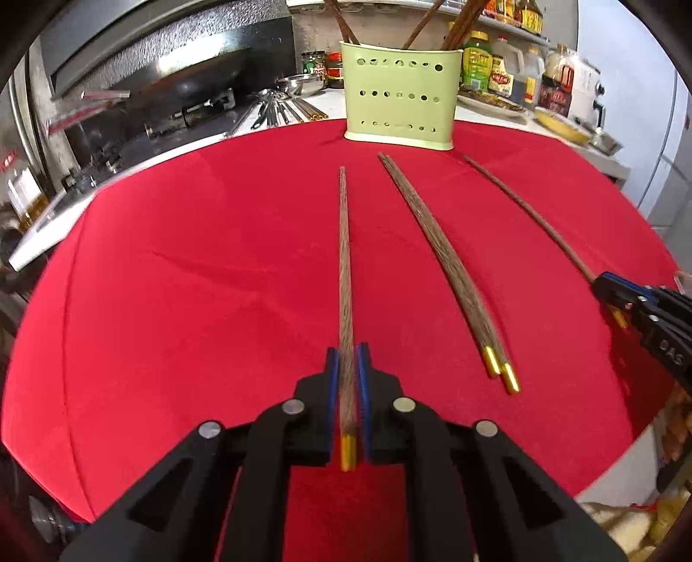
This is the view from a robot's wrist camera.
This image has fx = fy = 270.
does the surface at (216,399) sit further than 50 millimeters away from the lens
yes
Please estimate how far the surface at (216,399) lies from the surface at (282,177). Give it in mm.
approx. 216 millimeters
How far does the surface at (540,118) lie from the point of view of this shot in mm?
approx. 437 millimeters
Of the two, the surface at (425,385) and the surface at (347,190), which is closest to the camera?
the surface at (425,385)
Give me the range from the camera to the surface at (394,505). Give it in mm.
approx. 88 millimeters
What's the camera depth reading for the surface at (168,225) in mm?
approx. 218 millimeters
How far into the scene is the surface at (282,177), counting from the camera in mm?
approx. 249 millimeters
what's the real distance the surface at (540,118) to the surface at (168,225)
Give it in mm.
approx. 814 millimeters
